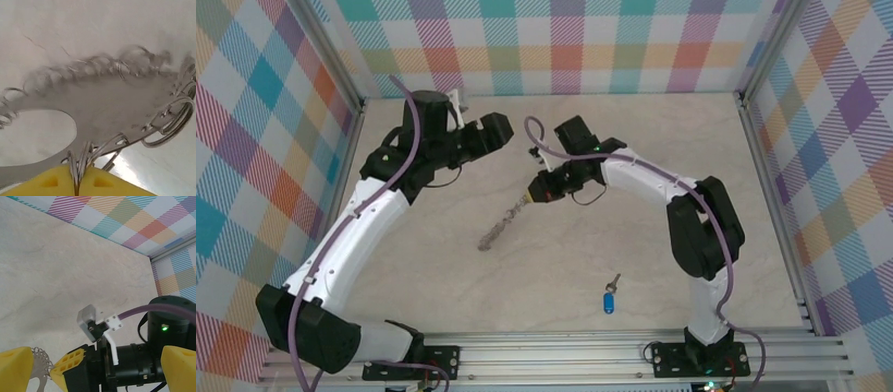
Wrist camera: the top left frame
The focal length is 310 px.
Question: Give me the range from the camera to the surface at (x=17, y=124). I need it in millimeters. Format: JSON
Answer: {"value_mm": 276}

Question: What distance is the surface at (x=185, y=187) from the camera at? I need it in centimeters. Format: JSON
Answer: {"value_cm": 19.5}

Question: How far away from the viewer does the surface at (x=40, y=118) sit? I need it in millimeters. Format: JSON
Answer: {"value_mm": 260}

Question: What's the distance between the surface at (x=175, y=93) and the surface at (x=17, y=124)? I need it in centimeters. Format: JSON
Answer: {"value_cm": 14.7}

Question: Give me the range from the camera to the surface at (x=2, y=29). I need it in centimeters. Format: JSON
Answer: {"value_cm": 28.7}

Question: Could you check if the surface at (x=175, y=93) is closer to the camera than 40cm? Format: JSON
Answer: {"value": true}

